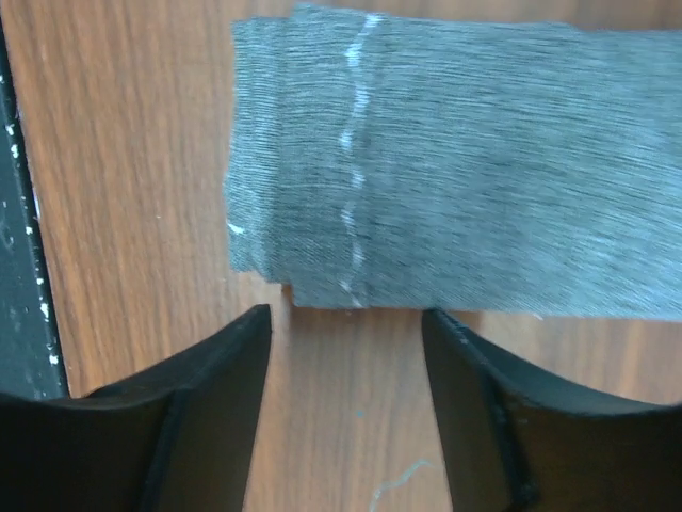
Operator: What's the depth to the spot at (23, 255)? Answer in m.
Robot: 0.18 m.
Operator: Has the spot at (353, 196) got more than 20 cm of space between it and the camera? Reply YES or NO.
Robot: NO.
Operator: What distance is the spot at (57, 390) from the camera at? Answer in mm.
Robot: 196 mm.
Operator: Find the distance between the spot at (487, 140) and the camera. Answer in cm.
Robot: 11 cm.
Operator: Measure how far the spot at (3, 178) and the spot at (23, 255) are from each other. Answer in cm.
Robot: 3 cm.
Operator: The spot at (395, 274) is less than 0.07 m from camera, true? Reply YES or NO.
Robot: NO.
